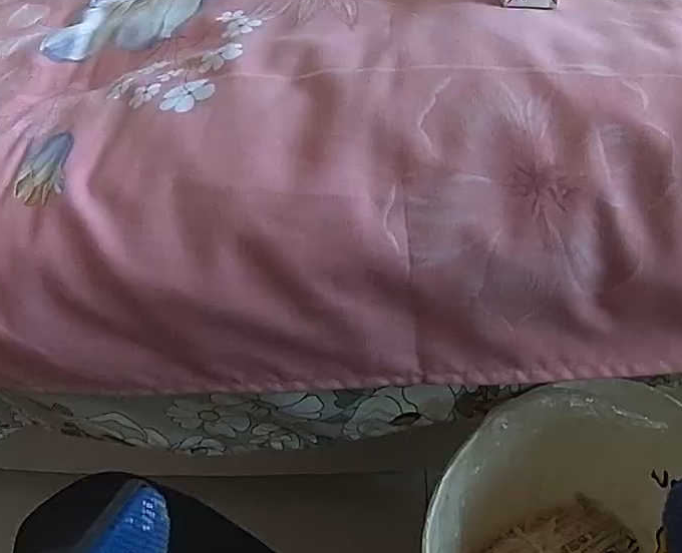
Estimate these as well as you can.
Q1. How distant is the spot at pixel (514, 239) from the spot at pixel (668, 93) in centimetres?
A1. distance from the spot at pixel (668, 93) to the spot at pixel (514, 239) is roughly 12.2 cm

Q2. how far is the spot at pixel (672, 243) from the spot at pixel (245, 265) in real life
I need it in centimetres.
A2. A straight line from the spot at pixel (245, 265) to the spot at pixel (672, 243) would be 22.9 cm long.

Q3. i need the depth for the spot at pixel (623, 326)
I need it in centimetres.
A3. Judging by eye, the spot at pixel (623, 326) is 33.2 cm from the camera.

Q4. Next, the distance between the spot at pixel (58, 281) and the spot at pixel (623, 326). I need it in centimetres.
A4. In the real scene, the spot at pixel (58, 281) and the spot at pixel (623, 326) are separated by 33.0 cm, point to point.

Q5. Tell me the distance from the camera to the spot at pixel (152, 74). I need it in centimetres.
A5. The distance from the camera to the spot at pixel (152, 74) is 37.4 cm.

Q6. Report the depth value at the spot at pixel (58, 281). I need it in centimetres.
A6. Seen from the camera, the spot at pixel (58, 281) lies at a depth of 32.8 cm.

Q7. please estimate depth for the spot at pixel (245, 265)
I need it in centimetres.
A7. Relative to the camera, the spot at pixel (245, 265) sits at a depth of 31.6 cm.

